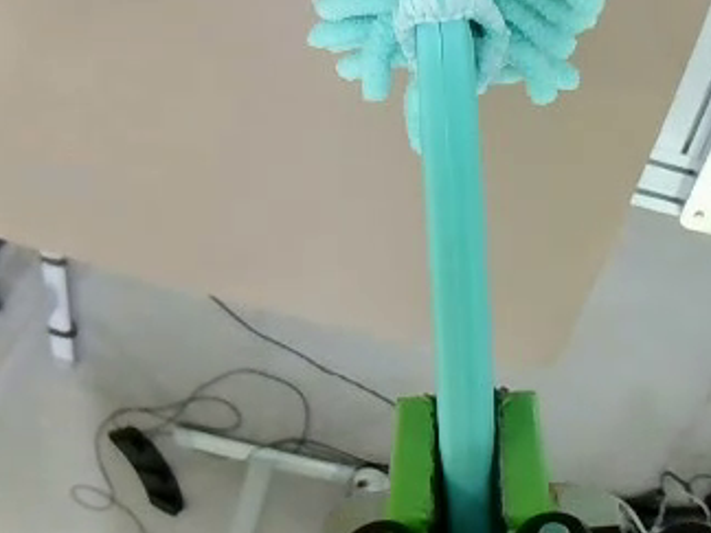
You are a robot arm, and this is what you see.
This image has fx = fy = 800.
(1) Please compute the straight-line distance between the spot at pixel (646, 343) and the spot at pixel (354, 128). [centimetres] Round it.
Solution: About 133 cm
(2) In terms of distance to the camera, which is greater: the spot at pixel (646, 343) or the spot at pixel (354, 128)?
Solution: The spot at pixel (646, 343)
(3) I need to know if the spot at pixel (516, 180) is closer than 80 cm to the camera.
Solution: Yes
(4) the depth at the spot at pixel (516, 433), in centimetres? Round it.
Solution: About 13 cm
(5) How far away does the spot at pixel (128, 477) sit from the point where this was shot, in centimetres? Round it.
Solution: About 226 cm
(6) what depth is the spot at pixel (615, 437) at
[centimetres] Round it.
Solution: About 182 cm
